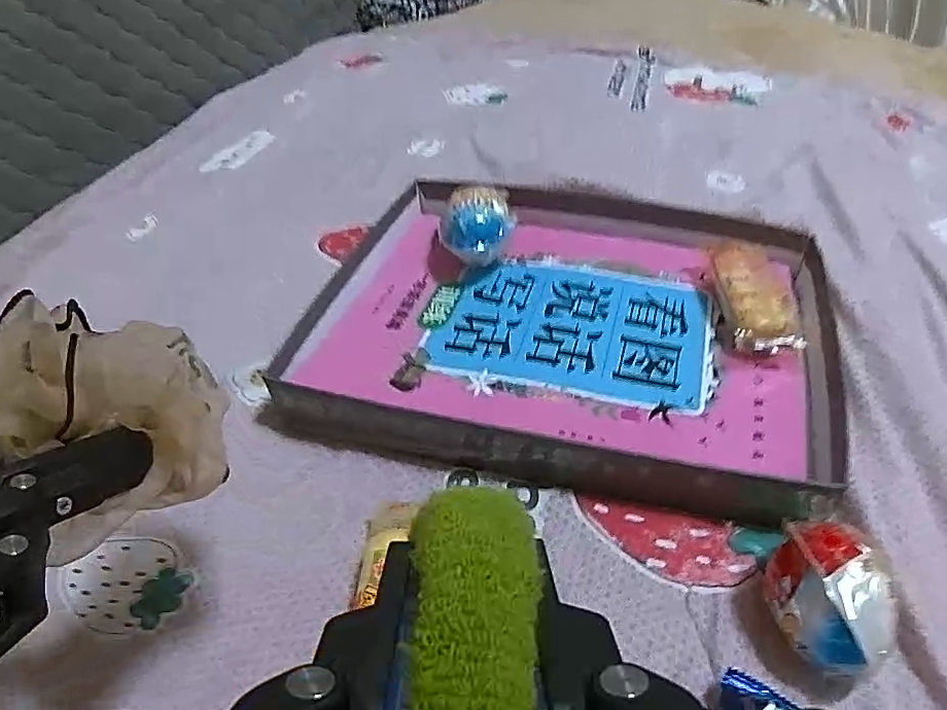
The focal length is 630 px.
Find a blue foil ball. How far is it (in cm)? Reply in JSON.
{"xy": [477, 224], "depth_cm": 40.1}
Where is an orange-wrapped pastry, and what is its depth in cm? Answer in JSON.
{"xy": [755, 296], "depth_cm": 35.0}
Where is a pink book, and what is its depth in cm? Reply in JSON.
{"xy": [600, 389], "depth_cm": 34.4}
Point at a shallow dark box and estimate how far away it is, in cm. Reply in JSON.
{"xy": [832, 358], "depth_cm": 31.6}
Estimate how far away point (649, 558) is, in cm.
27.1
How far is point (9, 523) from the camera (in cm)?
11.3
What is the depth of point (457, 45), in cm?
81.6
